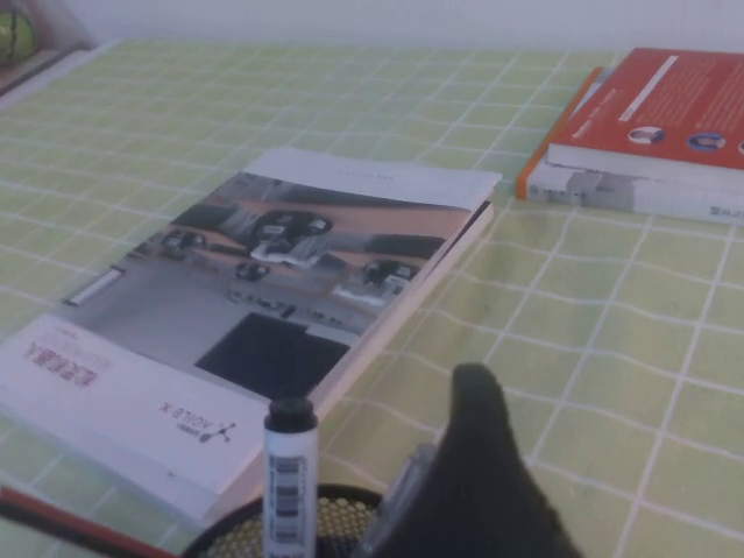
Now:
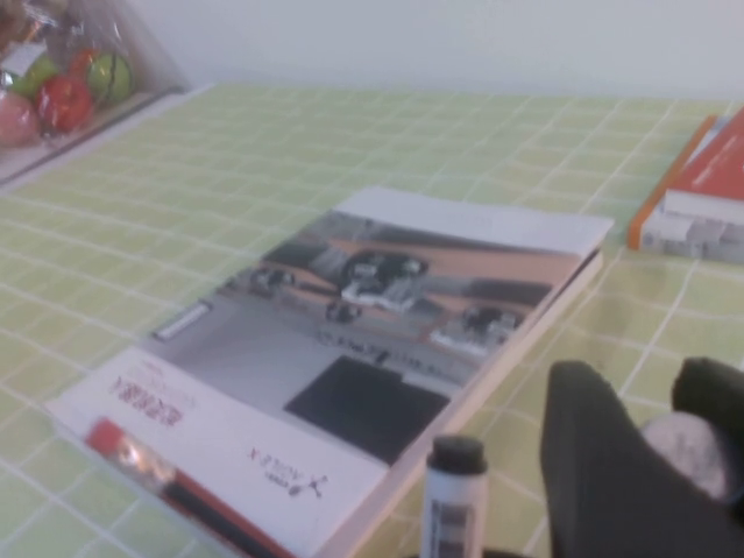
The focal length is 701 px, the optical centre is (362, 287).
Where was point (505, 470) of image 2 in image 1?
[400, 407]
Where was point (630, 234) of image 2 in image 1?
[518, 186]
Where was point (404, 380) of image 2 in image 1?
[308, 332]
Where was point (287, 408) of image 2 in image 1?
[198, 364]
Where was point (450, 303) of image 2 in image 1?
[352, 259]
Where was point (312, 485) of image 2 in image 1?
[221, 431]
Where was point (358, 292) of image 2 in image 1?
[266, 252]
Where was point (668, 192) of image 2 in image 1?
[551, 146]
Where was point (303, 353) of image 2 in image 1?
[213, 312]
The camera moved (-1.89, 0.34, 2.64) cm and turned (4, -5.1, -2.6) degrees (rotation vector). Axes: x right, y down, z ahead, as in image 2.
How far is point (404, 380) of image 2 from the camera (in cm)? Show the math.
In image 1: (308, 332)
Lens distortion: small
Without the rotation = (308, 332) rotated by (-4, 5.1, 2.6) degrees = (367, 380)
Parallax in x = 367 - 404 = -37 px
Pixels from centre = 367 - 362 = 5 px
Depth = (focal length * move right - pixels from centre * move ahead) / parallax = (701 * (-1.89) - 5 * 2.64) / (-37) = (-1324.89 - 13.2) / (-37) = -1338.09 / (-37) = 36.2 cm
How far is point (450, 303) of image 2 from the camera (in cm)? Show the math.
In image 1: (352, 259)
Lens distortion: small
Without the rotation = (352, 259) rotated by (-4, 5.1, 2.6) degrees = (415, 309)
Parallax in x = 415 - 450 = -35 px
Pixels from centre = 415 - 362 = 53 px
Depth = (focal length * move right - pixels from centre * move ahead) / parallax = (701 * (-1.89) - 53 * 2.64) / (-35) = (-1324.89 - 139.92) / (-35) = -1464.81 / (-35) = 41.9 cm
